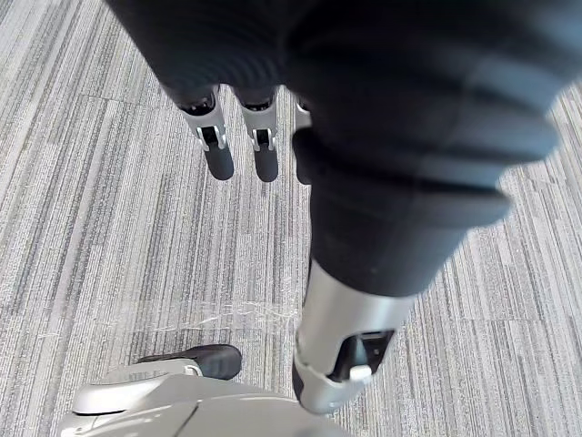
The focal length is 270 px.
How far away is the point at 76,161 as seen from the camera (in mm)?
574

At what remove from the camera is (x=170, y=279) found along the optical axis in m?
0.56

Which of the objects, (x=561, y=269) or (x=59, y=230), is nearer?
(x=59, y=230)

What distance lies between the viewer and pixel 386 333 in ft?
0.23

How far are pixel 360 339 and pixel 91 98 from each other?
0.80 m

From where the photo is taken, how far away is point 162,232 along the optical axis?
0.58 metres

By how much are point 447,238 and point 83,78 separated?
0.85m

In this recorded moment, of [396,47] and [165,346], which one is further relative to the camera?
[165,346]

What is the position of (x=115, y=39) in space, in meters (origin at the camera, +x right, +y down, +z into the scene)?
(-0.458, -0.463, 0.681)

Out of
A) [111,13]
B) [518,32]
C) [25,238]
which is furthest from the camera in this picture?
[111,13]

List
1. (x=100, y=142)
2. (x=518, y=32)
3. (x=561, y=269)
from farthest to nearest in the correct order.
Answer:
(x=561, y=269)
(x=100, y=142)
(x=518, y=32)

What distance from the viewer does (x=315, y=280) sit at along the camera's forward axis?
6.3cm

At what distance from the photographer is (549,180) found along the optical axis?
1078mm

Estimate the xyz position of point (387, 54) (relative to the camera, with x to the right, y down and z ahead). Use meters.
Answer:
(0.013, -0.025, 0.040)

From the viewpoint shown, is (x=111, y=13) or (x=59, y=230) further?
(x=111, y=13)

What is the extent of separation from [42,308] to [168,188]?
1.009ft

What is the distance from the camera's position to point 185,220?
0.60 m

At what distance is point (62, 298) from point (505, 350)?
1.01 metres

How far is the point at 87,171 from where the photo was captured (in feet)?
1.88

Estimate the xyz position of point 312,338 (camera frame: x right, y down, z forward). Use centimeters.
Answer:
(0.3, 2.8, 6.9)

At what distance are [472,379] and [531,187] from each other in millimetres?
761

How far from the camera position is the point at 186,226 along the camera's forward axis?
0.59 m

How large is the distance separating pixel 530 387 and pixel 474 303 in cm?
24.8
